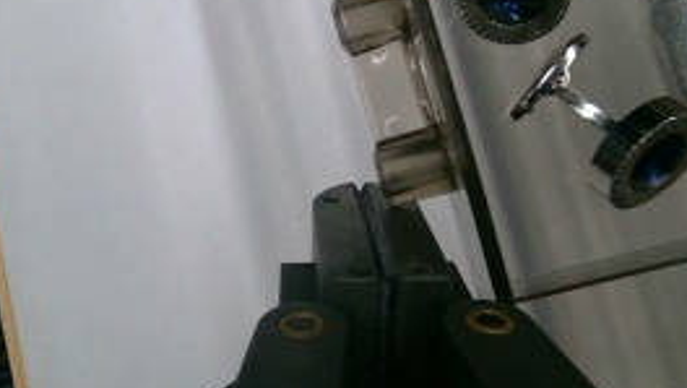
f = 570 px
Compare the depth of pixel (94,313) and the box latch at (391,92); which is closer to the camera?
box latch at (391,92)

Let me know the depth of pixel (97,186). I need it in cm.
17.3

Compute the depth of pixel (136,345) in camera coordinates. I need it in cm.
16.9

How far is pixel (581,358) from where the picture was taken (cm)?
16.3

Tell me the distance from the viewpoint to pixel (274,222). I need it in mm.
170

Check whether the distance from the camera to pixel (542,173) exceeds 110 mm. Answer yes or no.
Yes.

